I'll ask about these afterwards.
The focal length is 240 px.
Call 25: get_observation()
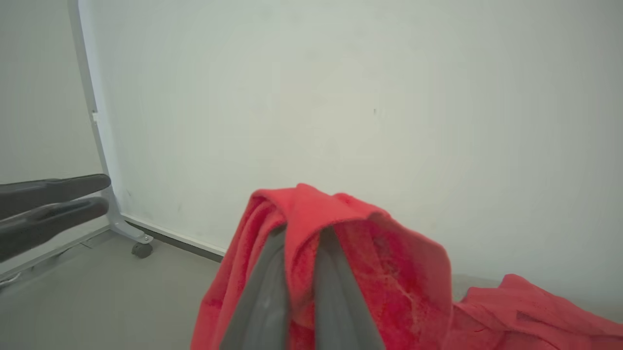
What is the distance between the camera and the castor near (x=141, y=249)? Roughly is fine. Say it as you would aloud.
eighty-nine centimetres
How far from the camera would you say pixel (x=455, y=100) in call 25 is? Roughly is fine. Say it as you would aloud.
forty-eight centimetres
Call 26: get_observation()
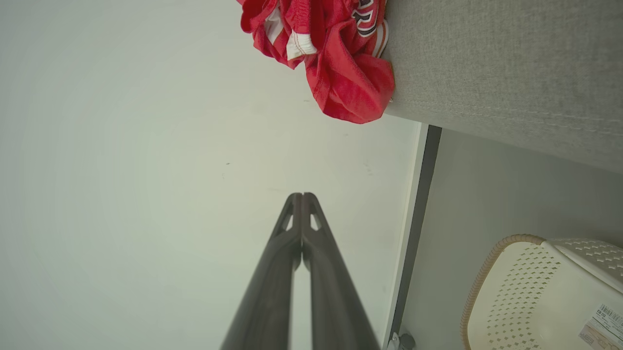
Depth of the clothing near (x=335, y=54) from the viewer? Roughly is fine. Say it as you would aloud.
twenty-three centimetres
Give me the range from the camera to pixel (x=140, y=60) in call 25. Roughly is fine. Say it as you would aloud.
seventy-two centimetres
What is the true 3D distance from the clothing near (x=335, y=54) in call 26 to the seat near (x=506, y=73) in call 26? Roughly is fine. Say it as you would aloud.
fifteen centimetres
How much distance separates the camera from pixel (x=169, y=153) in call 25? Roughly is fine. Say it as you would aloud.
eighty-one centimetres
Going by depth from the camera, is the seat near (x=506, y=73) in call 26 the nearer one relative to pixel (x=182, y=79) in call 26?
yes
